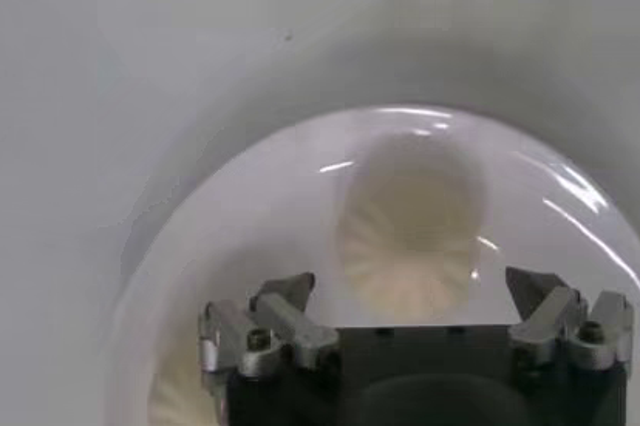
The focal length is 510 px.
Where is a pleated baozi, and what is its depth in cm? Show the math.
Location: (410, 238)
Opposite edges: (339, 223), (477, 234)
Size in pixels = √((477 - 339)² + (234 - 223)²) = 138 px
Actual size ≈ 7.5 cm
Distance from the camera = focal length · actual size / size in pixels = 510 · 7.5 / 138 = 27.7 cm
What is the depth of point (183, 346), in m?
0.277
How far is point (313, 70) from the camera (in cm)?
30.3
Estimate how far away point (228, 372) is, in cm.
15.5
